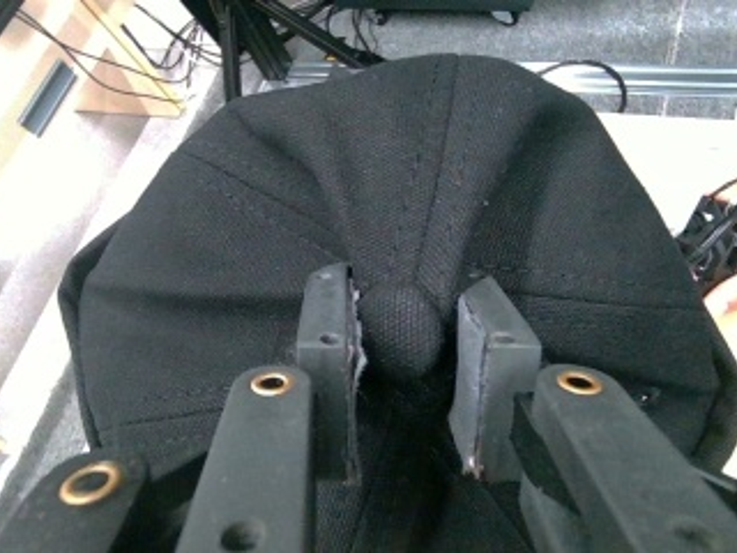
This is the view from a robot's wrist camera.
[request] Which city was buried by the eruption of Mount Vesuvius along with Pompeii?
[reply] Herculaneum
[request] The surface at 680,61 from the surface at 162,148, distance? [metres] No need to be exact.
[reply] 1.5
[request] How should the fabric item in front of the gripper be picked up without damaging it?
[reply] Pinch it gently at the raised knob in the middle and lift slowly so the stitching isn't strained.
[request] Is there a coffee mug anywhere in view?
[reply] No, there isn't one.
[request] I'm trying to figure out how much farther back the surface at 3,351 is than the round top button at 404,330. Any idea? [metres] No need to be exact.
[reply] 1.4
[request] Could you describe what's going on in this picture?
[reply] A dark two-fingered gripper is reaching toward a black fabric cap, with its jaws on either side of the round button on top. Behind it are loose cables, a metal rail, some dark equipment and a grey floor. A pale surface shows around the cap.
